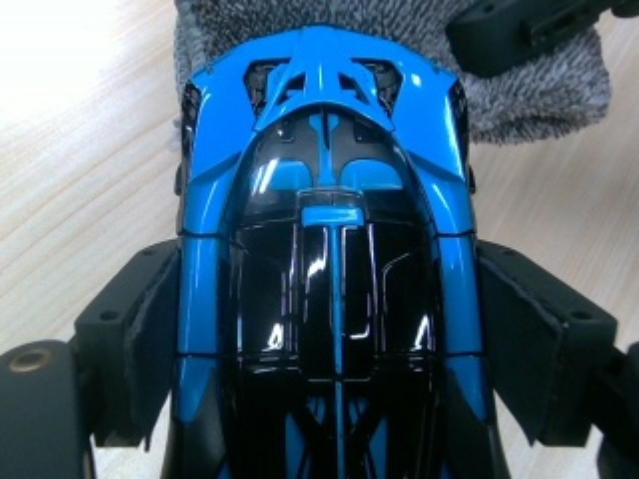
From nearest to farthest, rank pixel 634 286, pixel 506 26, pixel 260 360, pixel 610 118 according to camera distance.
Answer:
pixel 260 360 < pixel 506 26 < pixel 634 286 < pixel 610 118

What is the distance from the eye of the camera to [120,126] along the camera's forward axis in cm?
21.6

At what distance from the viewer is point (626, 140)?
277mm

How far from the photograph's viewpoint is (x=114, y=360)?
0.063 m

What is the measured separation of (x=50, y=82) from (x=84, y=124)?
0.035 m

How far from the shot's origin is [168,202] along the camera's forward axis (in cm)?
20.2

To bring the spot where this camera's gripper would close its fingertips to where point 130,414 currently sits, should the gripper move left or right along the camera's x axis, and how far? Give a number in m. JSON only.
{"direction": "left", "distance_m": 0.029}

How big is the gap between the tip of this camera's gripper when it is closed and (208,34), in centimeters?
8.1

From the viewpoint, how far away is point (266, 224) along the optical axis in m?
0.083

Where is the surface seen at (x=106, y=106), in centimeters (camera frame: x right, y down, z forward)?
(-11.3, -7.0, 21.9)

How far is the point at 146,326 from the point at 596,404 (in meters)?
0.068

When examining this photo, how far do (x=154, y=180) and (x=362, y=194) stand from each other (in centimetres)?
15.2

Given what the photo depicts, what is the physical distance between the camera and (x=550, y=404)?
0.068 m

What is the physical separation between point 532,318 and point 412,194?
0.098 ft

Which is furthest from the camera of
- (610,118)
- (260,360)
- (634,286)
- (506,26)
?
(610,118)

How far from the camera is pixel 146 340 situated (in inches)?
2.69

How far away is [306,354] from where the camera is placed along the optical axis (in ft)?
0.258

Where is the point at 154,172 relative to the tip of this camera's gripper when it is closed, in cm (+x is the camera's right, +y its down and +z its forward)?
(-8.1, -4.1, 9.4)

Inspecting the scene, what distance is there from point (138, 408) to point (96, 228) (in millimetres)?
148

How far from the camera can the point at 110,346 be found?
6.2 cm

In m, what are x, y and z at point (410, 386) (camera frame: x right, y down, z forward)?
(0.016, 0.026, 0.078)

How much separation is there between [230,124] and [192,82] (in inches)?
0.56

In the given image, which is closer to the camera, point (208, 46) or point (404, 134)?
point (404, 134)

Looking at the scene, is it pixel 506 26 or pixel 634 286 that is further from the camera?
pixel 634 286

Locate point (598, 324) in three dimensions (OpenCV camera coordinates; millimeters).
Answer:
(39, 12, 64)

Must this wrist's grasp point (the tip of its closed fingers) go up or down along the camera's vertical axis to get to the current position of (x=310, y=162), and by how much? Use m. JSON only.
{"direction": "up", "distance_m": 0.023}

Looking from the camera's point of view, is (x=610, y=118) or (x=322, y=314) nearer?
(x=322, y=314)
